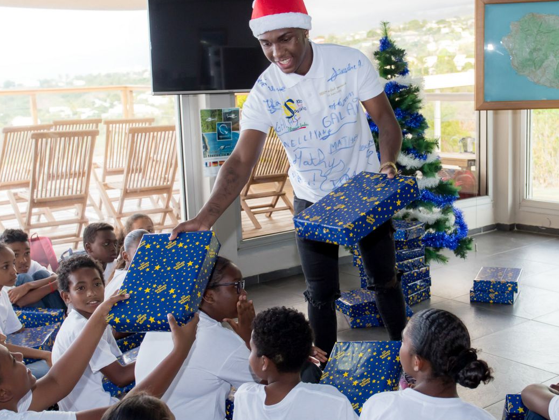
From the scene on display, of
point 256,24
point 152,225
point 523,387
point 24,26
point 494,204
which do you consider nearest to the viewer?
point 256,24

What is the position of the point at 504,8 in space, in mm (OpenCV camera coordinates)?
(1970, -1757, 6272)

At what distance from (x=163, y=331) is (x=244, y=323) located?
63 centimetres

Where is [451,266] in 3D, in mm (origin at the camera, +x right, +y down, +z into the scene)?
(1480, 488, 6155)

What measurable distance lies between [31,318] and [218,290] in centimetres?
171

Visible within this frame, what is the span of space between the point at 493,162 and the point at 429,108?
1035 millimetres

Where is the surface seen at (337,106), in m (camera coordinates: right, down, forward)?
(0.24, -0.43, 3.05)

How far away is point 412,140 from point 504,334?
1.76m

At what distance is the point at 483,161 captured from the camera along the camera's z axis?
7.64m

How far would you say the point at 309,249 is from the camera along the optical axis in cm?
319

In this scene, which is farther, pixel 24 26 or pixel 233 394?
pixel 24 26

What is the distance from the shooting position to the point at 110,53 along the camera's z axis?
5688 millimetres

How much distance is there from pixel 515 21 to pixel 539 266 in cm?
215

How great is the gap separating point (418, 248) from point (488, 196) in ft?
8.85

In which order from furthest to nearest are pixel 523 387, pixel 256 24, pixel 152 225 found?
pixel 152 225, pixel 523 387, pixel 256 24

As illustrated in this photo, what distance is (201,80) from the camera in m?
5.34

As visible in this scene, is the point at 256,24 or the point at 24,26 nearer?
the point at 256,24

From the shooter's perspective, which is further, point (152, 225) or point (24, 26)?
point (24, 26)

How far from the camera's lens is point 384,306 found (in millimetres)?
3343

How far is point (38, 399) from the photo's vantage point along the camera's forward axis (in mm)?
2192

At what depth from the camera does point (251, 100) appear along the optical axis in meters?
3.12

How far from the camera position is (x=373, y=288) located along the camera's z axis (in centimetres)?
331

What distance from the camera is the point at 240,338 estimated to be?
2.69m
